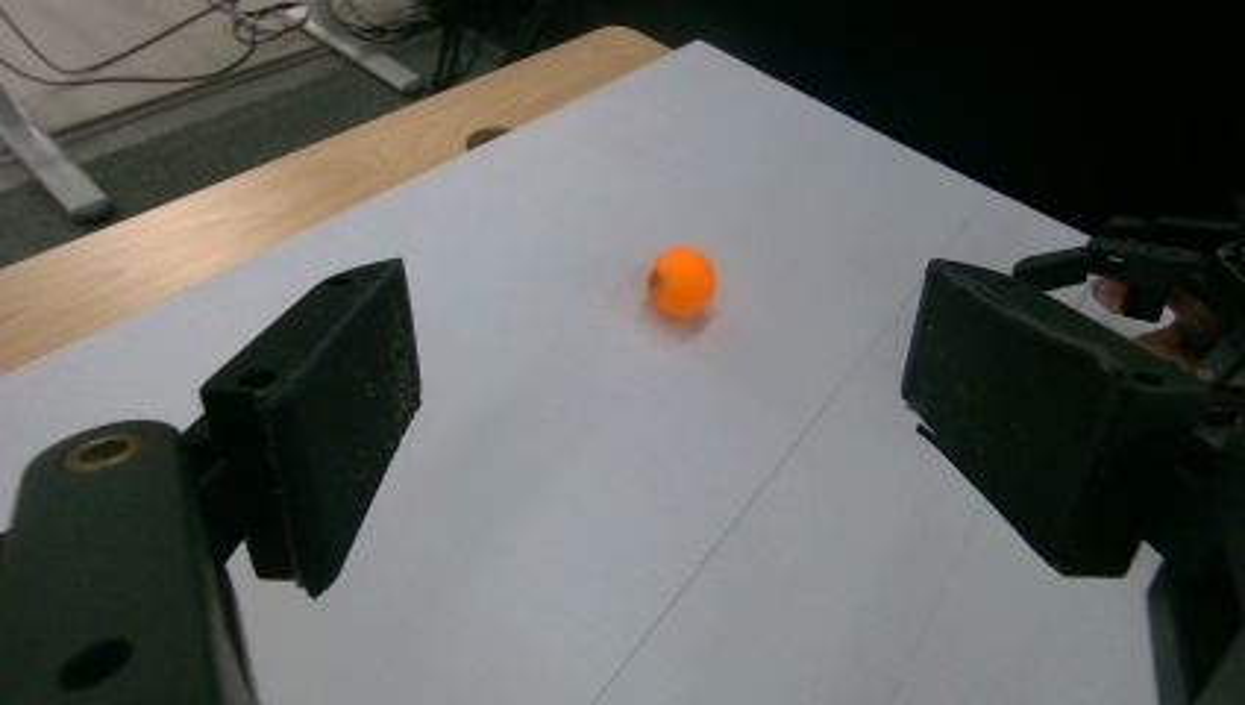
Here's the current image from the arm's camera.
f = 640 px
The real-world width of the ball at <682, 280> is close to 1.4in.
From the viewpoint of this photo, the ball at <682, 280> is 13.9in away.
